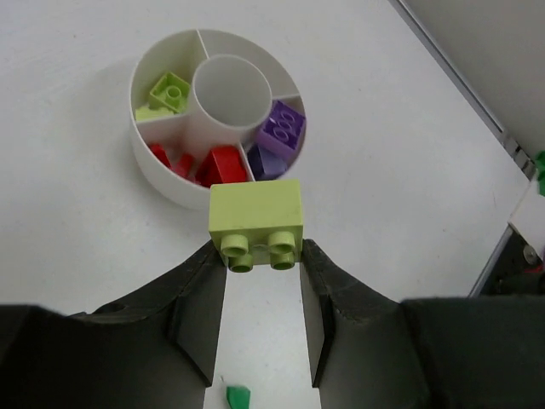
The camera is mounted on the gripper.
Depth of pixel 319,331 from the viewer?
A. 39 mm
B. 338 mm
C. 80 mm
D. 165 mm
C
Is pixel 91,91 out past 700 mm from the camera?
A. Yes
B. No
B
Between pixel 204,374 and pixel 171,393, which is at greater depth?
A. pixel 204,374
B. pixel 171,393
A
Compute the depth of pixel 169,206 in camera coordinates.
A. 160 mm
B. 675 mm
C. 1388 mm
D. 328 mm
D
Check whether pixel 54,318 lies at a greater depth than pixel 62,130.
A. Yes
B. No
B
